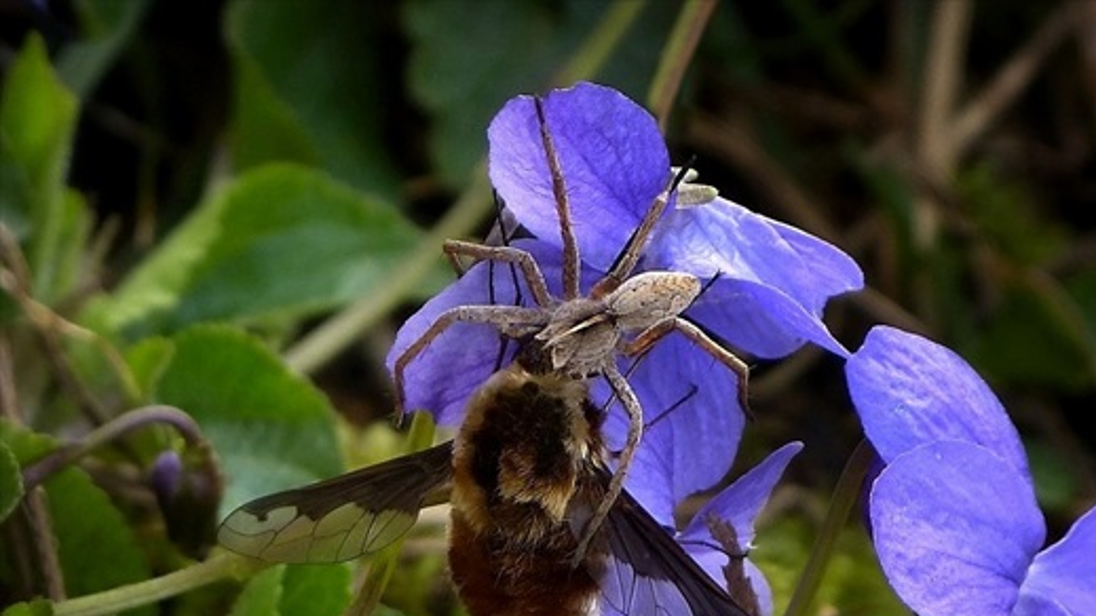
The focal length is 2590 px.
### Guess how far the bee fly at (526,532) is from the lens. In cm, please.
Approximately 10.1cm

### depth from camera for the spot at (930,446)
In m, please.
Approximately 0.100m

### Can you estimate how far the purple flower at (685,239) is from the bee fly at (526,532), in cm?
Approximately 1.5cm

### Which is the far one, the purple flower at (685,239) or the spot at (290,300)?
The spot at (290,300)

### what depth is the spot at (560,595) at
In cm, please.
Approximately 10.2cm

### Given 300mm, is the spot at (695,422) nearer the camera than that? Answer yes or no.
Yes

